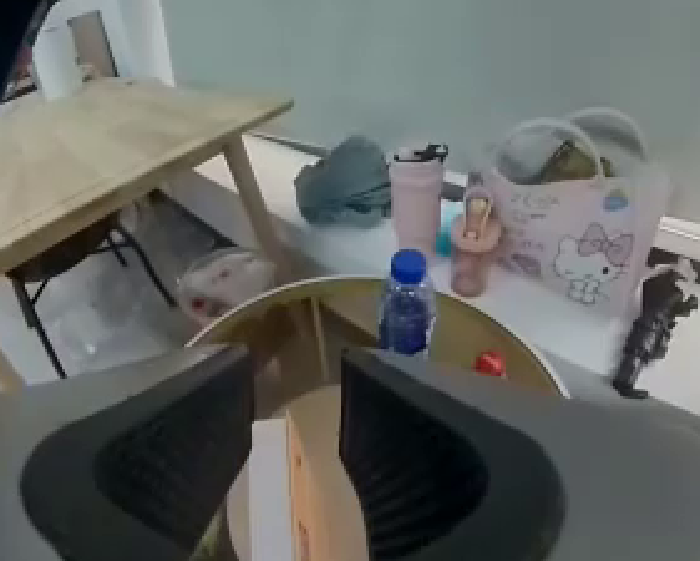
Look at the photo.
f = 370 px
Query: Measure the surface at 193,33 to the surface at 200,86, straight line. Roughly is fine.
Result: 21 centimeters.
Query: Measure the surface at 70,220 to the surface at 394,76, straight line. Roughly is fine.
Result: 69 centimeters.
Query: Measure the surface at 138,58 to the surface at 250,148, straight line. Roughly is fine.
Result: 59 centimeters.
